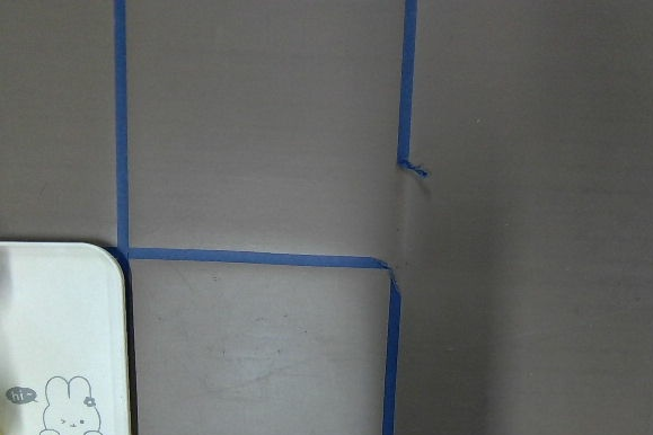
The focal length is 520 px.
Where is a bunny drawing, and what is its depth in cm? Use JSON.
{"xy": [71, 417], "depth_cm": 47.7}
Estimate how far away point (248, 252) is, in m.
0.46
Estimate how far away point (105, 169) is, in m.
0.45
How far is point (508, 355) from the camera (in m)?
0.47
